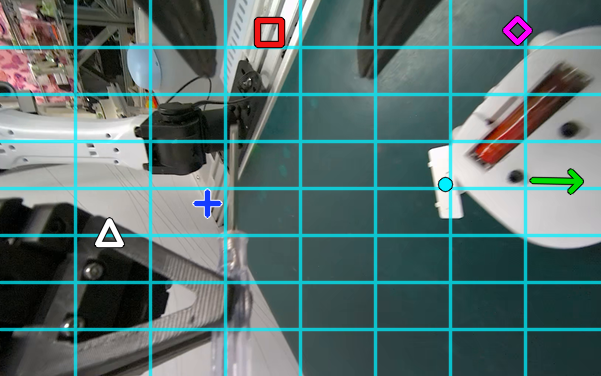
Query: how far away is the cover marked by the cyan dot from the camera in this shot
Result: Approximately 21.2 cm.
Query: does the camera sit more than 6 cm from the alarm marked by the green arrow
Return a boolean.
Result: True
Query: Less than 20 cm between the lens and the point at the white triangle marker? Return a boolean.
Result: True
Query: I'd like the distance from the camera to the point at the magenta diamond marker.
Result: Approximately 16.3 cm.
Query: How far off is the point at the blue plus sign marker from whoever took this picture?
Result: Approximately 66.8 cm.
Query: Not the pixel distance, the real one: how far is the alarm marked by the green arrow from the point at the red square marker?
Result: Approximately 31.7 cm.
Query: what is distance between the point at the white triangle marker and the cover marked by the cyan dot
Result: Approximately 23.0 cm.
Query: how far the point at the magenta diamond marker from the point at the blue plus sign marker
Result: Approximately 65.1 cm.
